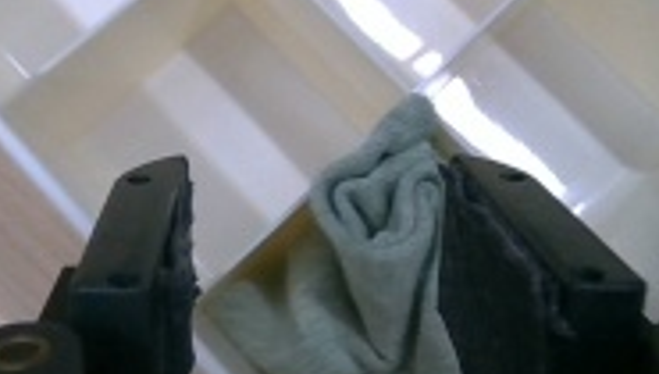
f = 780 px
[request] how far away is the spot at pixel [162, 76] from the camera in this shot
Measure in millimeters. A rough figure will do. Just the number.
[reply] 207
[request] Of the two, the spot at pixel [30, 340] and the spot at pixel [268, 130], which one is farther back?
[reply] spot at pixel [268, 130]
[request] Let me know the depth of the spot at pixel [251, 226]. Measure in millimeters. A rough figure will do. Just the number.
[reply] 202
